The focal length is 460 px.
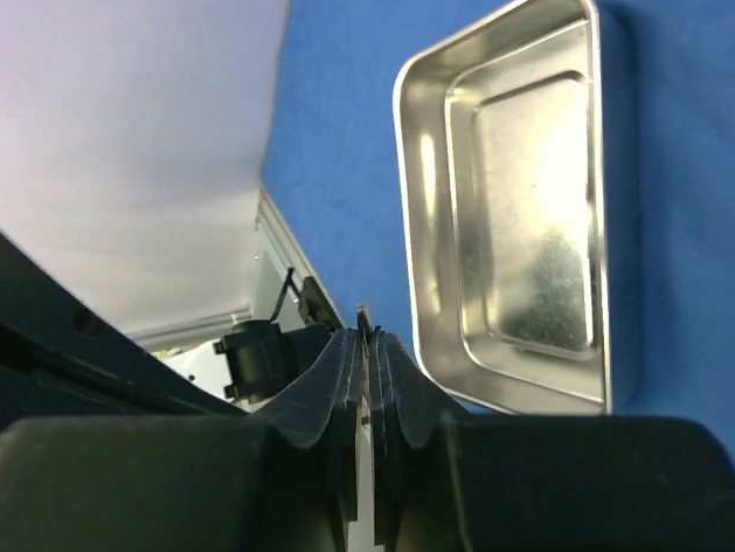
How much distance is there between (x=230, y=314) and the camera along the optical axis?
91.6cm

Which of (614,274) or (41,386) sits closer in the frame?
(41,386)

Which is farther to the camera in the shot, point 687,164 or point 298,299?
point 298,299

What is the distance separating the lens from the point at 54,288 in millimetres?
129

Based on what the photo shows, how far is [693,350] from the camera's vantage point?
22.7cm

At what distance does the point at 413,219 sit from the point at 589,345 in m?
0.15

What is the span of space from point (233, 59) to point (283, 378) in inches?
15.74

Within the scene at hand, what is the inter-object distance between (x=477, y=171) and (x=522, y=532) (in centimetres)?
32.8

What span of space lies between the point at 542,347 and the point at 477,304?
0.06 m

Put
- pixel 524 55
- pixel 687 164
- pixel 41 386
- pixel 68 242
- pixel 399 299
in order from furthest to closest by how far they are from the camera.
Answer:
pixel 68 242
pixel 399 299
pixel 524 55
pixel 687 164
pixel 41 386

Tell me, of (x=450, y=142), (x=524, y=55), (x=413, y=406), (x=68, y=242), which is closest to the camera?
(x=413, y=406)

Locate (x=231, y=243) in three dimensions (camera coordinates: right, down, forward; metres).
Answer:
(-0.232, -0.055, 0.788)

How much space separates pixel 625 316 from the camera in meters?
0.23

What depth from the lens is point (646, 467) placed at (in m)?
0.03

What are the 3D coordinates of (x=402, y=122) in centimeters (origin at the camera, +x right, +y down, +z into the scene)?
(2.6, -11.4, 33.9)

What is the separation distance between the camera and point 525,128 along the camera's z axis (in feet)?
0.96

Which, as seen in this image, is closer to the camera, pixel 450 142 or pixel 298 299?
pixel 450 142

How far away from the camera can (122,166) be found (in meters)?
0.61

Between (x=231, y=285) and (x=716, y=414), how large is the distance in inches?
30.21

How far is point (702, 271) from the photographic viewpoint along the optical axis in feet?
0.72

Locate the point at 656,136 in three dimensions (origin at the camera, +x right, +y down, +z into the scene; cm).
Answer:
(14.4, -7.0, 22.8)

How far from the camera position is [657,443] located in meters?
0.03

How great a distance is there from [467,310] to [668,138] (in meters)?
0.18
